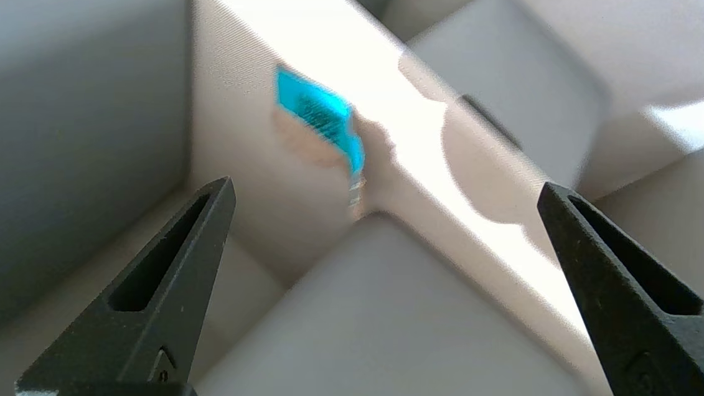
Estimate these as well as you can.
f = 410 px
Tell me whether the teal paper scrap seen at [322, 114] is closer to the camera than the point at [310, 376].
no
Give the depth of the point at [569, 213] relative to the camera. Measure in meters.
0.11m
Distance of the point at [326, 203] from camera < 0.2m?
no
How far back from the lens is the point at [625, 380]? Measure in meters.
0.09m
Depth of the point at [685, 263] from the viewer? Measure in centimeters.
39cm
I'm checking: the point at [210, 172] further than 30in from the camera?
no
